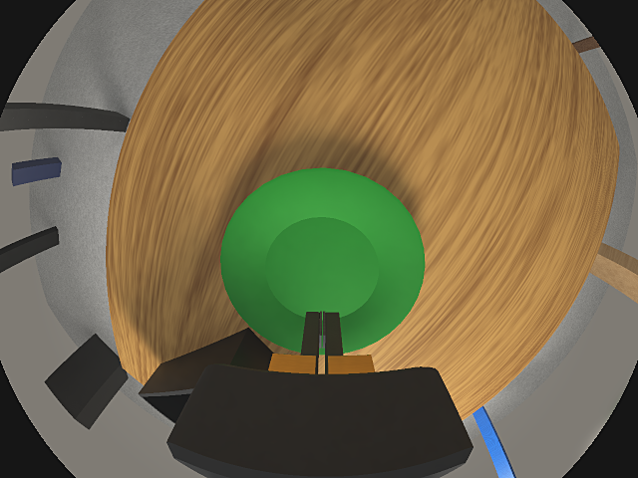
Distance between the plate located at (322,257) and the spot at pixel (257,195) please
Answer in cm. Return JSON.
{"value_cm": 7.7}

How far off is the spot at pixel (451,84) from whoever took this picture? Answer in cm. Return JSON.
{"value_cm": 13.6}

distance from camera to the plate located at (322,257)? Answer in cm. Return JSON.
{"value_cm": 18.6}

